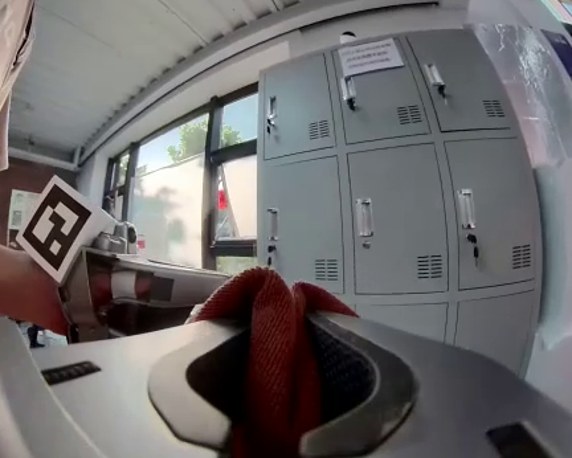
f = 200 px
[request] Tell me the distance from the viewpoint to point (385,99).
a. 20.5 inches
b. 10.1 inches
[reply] a
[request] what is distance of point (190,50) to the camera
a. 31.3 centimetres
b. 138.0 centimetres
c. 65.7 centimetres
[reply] b
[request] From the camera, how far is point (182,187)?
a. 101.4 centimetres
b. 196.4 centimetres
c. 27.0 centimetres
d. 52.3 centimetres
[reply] b
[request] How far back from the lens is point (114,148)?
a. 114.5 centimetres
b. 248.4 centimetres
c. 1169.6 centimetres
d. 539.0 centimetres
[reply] b
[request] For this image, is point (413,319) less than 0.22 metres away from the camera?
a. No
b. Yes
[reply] a
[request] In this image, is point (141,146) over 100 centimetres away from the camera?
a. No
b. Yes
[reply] b
